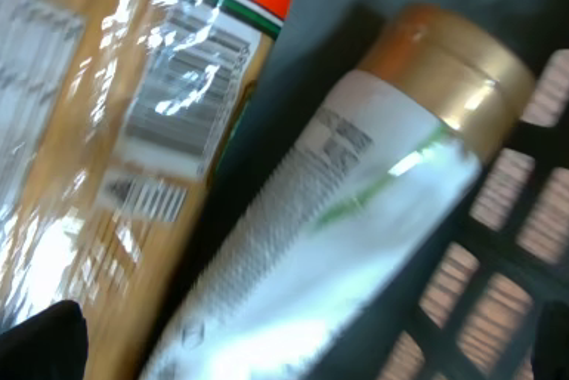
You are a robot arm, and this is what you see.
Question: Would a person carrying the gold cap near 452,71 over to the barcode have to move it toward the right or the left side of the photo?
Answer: Left.

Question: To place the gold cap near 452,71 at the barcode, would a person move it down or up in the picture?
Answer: Down.

